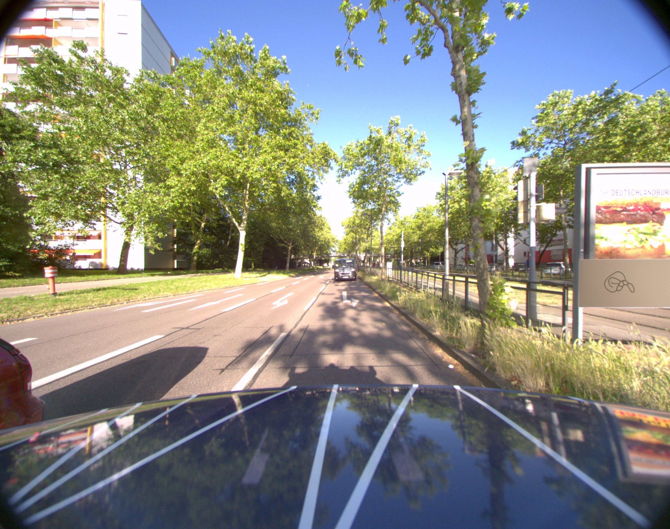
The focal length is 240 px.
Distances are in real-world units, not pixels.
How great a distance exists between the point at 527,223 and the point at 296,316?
688 centimetres

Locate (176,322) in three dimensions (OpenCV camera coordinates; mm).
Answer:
(-5078, 1768, 7489)

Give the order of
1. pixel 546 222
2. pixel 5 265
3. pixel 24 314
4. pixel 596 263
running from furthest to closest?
pixel 5 265, pixel 24 314, pixel 546 222, pixel 596 263

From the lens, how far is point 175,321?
7.68m

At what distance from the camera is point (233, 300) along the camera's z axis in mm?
12155

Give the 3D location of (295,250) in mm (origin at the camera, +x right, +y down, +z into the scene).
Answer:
(-13033, -5202, 75122)

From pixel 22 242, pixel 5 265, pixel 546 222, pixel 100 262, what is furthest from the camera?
pixel 100 262

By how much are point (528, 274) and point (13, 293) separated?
2046cm

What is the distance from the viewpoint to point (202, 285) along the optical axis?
17247mm

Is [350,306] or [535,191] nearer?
[535,191]

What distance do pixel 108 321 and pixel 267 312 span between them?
5.02 meters

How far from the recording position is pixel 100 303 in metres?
9.96

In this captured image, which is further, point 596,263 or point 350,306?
point 350,306

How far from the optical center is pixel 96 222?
50.5ft

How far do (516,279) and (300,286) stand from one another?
51.9 ft

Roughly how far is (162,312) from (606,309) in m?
12.1

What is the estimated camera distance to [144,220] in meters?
16.3

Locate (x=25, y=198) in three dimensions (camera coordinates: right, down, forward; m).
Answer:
(-19.12, -4.23, 14.47)

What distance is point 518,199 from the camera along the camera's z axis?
5777 mm

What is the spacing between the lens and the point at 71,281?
15230 mm

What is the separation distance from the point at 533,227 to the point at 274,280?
23311mm

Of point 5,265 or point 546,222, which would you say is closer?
point 546,222

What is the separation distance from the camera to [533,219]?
5435mm
